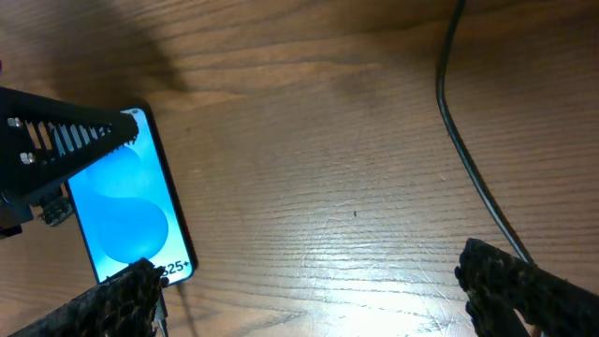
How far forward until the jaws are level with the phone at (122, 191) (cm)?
The phone at (122, 191) is 15.2 centimetres ahead.

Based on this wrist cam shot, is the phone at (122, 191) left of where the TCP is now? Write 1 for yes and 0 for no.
1

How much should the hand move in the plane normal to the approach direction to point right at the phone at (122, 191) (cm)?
Move the gripper 14.9 centimetres to the left and 5.4 centimetres down.

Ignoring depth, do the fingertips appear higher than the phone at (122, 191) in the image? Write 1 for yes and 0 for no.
0.

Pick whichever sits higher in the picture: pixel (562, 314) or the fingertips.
The fingertips are higher in the picture.

